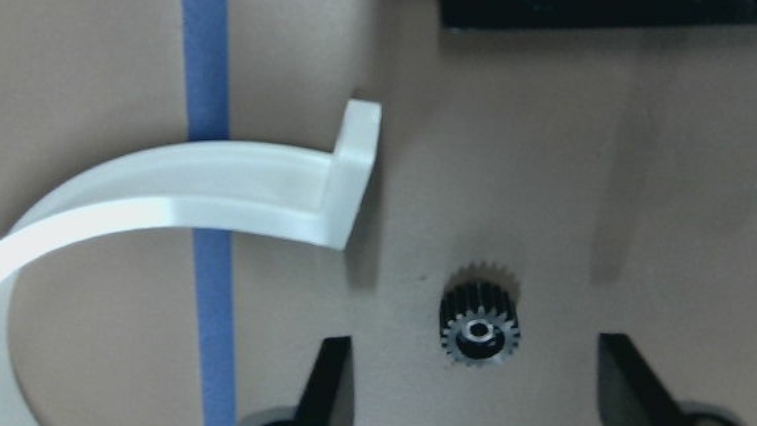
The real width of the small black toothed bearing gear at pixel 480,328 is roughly 0.8 inches.
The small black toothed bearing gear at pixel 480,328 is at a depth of 6.5 inches.
